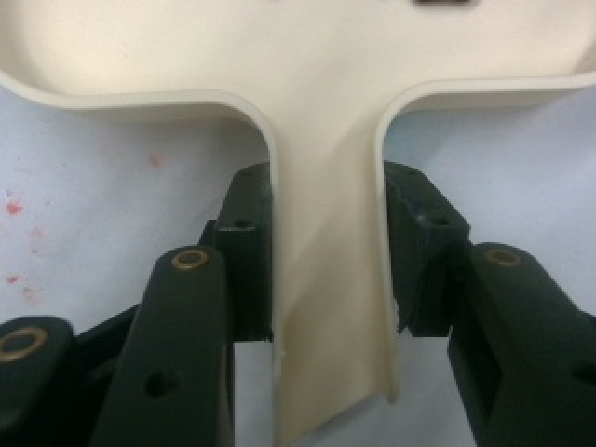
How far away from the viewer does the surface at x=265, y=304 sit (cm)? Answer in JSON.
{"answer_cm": 7.7}
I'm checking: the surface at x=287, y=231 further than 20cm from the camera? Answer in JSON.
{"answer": false}
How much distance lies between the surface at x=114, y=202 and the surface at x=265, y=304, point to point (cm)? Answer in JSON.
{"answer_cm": 6.8}
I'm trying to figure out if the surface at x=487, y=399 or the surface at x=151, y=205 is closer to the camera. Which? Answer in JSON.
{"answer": "surface at x=487, y=399"}
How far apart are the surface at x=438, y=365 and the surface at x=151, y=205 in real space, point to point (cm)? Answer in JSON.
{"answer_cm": 9.3}
